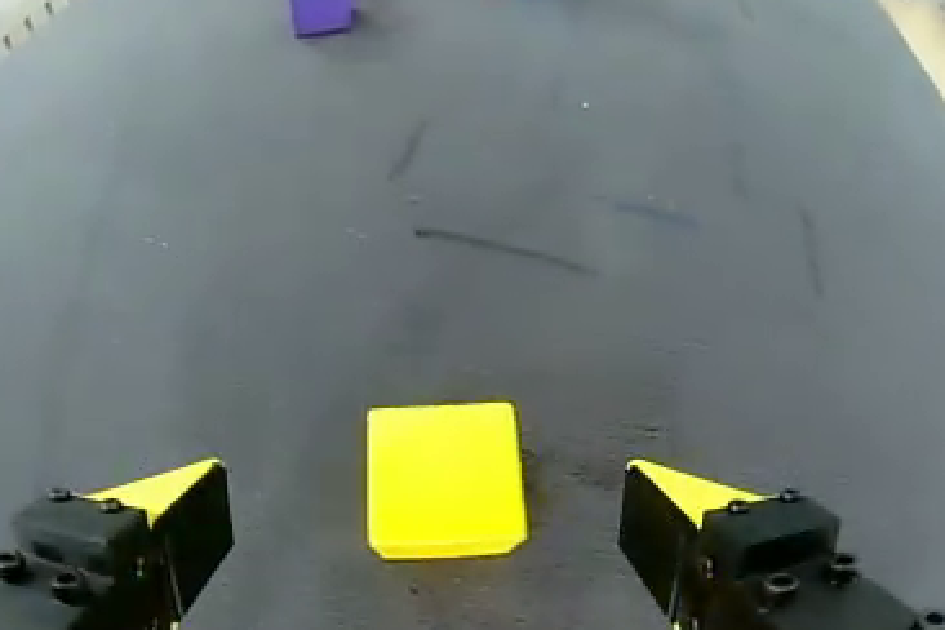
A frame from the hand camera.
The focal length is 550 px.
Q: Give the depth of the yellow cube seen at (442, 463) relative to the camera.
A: Its depth is about 4.1 in.
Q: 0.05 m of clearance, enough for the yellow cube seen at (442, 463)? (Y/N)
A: Y
